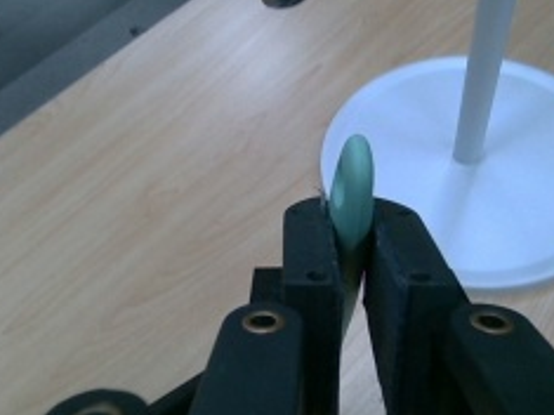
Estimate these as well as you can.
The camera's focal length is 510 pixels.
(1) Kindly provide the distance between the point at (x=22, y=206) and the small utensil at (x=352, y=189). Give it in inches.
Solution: Around 15.0 in.
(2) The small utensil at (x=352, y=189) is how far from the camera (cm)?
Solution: Its depth is about 9.4 cm.
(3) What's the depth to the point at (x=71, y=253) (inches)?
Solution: It's roughly 14.6 in from the lens.
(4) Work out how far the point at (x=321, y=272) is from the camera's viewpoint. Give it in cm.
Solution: Maybe 7.9 cm.
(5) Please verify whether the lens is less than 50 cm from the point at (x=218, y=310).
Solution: Yes.
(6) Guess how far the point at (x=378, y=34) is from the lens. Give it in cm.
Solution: Estimated at 46.9 cm.
